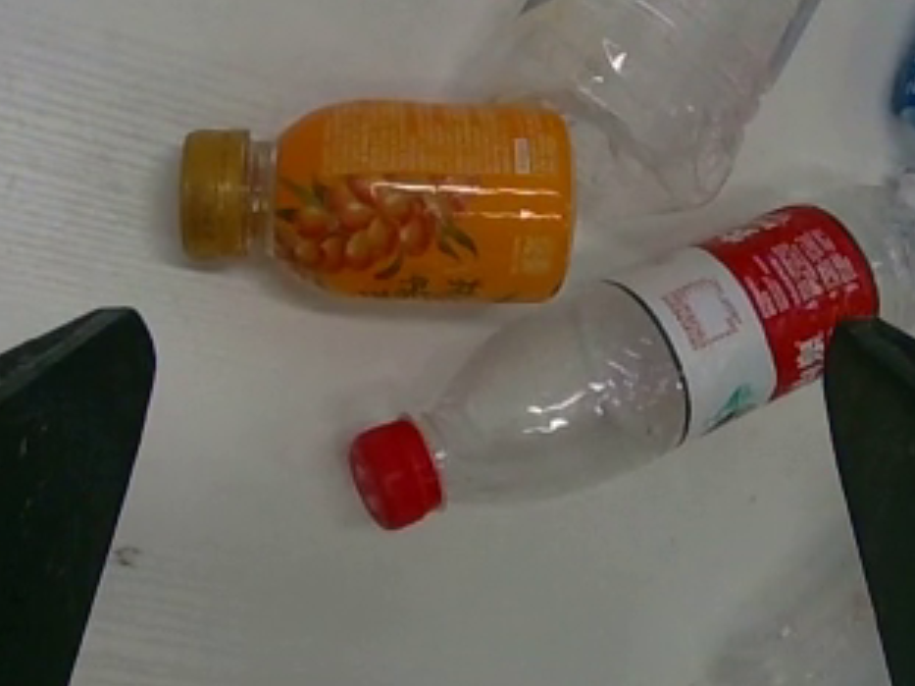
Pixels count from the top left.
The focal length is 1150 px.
Query: Could a hand that only just wraps around the labelled bottle at pixel (375, 198) manage to wrap around the red cap at pixel (395, 466)?
Result: yes
Query: Is it false that the red cap at pixel (395, 466) is bigger than the labelled bottle at pixel (375, 198) in real life?
Result: yes
